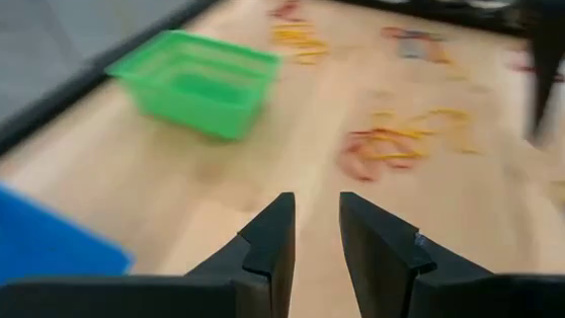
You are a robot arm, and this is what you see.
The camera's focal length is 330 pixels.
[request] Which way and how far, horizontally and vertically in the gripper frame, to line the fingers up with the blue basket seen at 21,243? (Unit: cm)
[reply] The in-plane displacement from the gripper axis to the blue basket seen at 21,243 amounts to 21.8 cm to the left and 9.7 cm down.
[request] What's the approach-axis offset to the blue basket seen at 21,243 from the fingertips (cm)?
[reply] The blue basket seen at 21,243 lies ahead of the gripper tips, along the gripper axis, by 11.8 cm.
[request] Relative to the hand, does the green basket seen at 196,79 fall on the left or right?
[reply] To grasp the green basket seen at 196,79, the jaws have to slide left.
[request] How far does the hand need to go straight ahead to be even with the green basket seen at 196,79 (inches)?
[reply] Along where the gripper points, the separation between its tips and the green basket seen at 196,79 is 13.2 in.
